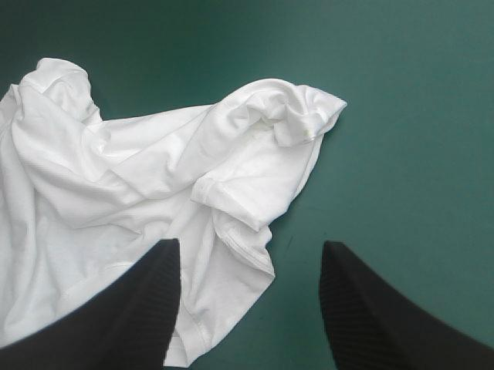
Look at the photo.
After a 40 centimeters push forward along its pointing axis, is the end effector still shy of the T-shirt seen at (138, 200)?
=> Nope
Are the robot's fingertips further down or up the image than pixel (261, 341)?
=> In the image, the robot's fingertips appear further up.
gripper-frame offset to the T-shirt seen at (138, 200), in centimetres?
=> Measured from the fingertips in the tool frame, the T-shirt seen at (138, 200) lies 12.5 centimeters to the left, 11.5 centimeters down and 29.0 centimeters forward.
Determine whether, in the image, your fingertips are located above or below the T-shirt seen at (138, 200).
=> The fingertips appear below the T-shirt seen at (138, 200) in the image.
